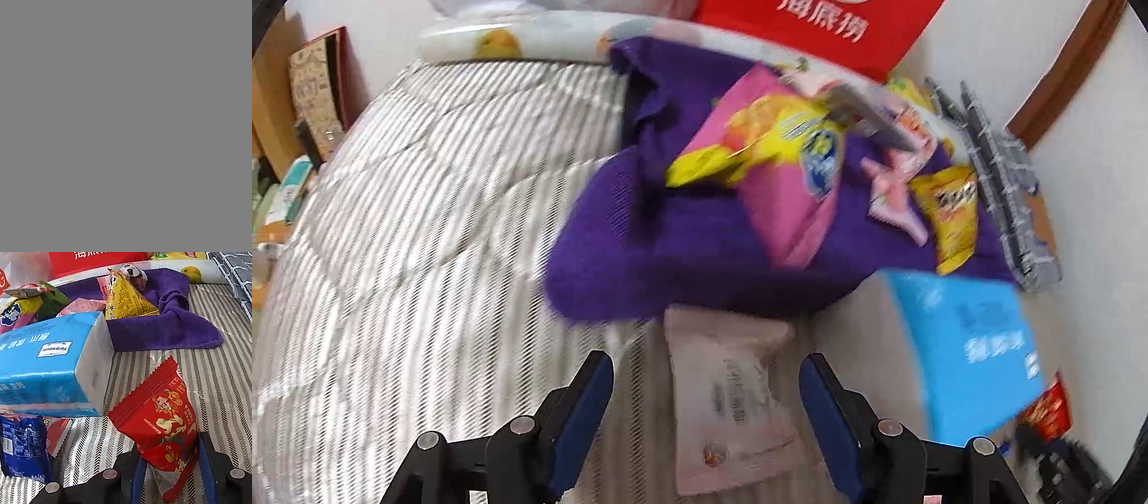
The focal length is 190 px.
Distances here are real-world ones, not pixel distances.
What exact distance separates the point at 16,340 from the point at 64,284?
25.5 centimetres

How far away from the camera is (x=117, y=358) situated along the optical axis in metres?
0.21

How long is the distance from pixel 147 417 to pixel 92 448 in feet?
0.24

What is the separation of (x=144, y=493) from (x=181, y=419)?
0.06m

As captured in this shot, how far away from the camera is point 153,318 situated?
0.18 m

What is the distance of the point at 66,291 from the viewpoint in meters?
0.36

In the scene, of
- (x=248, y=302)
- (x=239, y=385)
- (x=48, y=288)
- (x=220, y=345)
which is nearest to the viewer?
(x=239, y=385)

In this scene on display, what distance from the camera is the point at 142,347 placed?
206 millimetres

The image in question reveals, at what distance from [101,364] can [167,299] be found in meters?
0.11

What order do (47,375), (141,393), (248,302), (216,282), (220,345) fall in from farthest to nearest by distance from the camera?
(216,282) > (248,302) > (220,345) > (47,375) > (141,393)

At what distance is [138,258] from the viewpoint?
36.4 centimetres

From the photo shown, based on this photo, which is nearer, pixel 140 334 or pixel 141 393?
pixel 141 393

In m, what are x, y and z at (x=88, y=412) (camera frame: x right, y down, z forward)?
(-0.030, 0.027, 0.151)

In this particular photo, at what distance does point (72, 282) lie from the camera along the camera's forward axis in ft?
1.18

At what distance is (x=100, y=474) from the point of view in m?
0.08

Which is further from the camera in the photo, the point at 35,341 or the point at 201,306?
the point at 201,306

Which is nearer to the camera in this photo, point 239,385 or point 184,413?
point 184,413

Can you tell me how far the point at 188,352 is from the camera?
0.19 metres

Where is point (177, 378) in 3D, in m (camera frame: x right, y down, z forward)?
(0.028, 0.000, 0.102)

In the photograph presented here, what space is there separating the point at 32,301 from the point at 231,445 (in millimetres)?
319

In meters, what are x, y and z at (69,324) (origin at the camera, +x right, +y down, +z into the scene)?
(-0.050, -0.045, 0.158)

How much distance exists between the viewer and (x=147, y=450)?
0.282 ft
